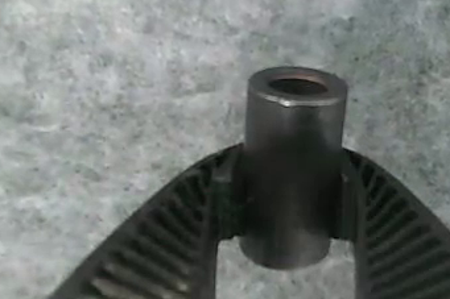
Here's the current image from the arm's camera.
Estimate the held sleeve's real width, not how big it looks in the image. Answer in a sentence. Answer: The held sleeve has a width of 20 millimeters.
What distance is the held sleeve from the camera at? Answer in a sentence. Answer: The depth of the held sleeve is 110 millimeters.
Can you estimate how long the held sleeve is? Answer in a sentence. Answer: The physical length of the held sleeve comes to roughly 40 millimeters.
